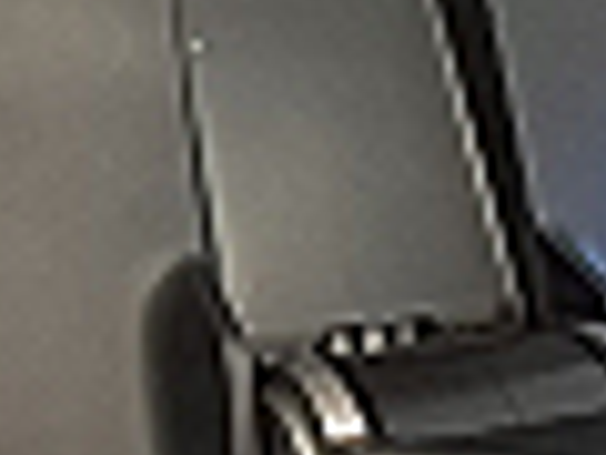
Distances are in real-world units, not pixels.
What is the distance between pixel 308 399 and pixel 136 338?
0.096 meters

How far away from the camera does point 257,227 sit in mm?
491

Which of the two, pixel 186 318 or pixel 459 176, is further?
pixel 459 176

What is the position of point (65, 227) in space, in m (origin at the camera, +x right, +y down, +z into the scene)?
(-0.109, 0.000, 0.424)

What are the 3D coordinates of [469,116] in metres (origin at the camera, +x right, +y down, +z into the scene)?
(0.101, -0.067, 0.552)

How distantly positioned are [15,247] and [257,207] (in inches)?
5.25

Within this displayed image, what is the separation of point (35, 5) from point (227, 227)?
14.7 cm

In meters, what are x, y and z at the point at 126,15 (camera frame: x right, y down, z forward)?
(-0.089, -0.107, 0.459)

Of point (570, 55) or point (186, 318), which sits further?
point (570, 55)

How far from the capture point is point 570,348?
41.9 cm

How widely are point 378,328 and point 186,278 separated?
12.2 centimetres

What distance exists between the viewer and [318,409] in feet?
1.197

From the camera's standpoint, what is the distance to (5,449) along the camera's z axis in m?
0.399

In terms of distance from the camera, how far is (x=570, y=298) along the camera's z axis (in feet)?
1.670

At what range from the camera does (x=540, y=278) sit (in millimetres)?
518

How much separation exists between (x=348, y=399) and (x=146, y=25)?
0.712 ft

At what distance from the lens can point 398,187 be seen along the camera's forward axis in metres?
0.527

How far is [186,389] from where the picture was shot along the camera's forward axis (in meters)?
0.411

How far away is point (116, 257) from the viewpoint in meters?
0.427

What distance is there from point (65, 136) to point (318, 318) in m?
0.160
